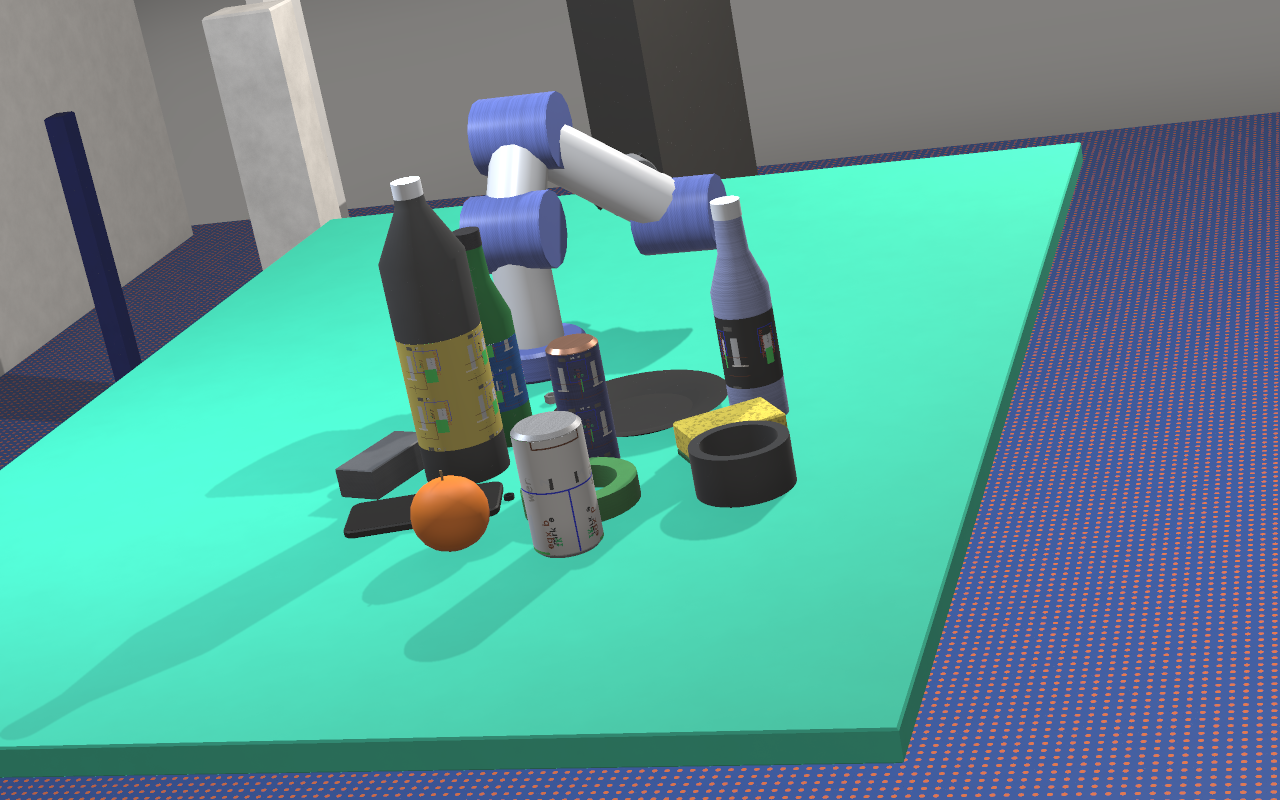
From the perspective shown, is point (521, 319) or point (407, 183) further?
point (521, 319)

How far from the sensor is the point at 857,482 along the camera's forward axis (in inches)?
79.90

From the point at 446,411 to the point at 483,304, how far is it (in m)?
0.132

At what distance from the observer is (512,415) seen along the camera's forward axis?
2274mm

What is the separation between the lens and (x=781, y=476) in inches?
79.83

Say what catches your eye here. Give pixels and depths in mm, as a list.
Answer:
- block (381, 467): 2207 mm

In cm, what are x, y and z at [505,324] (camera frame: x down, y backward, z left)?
(-7.8, -225.0, 13.9)

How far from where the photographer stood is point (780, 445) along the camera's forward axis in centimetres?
202.2

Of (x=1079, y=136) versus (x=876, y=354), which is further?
(x=1079, y=136)

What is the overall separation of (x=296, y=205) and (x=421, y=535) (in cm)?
161.8

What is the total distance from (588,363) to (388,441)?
0.875 feet

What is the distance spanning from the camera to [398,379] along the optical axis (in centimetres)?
256.6

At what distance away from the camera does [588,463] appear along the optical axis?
1978 mm

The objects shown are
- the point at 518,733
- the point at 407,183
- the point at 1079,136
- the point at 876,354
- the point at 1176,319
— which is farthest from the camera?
the point at 1079,136

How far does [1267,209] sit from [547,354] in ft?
12.346

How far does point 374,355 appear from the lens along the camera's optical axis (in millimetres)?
2673

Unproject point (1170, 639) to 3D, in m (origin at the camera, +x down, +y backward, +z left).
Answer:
(0.382, -3.466, -0.847)

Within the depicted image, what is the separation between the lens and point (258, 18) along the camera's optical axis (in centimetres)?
343.2
